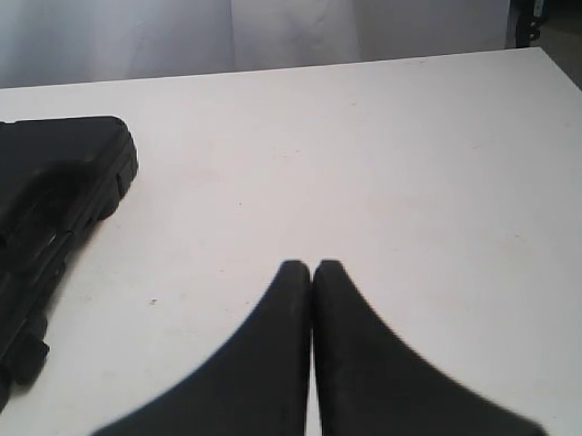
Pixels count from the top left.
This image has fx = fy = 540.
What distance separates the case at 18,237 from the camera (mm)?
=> 385
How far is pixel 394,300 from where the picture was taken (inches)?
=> 14.0
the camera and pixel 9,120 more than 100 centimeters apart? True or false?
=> false
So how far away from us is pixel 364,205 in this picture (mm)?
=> 437
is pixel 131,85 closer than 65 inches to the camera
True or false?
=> true
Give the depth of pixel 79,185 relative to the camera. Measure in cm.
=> 42.2
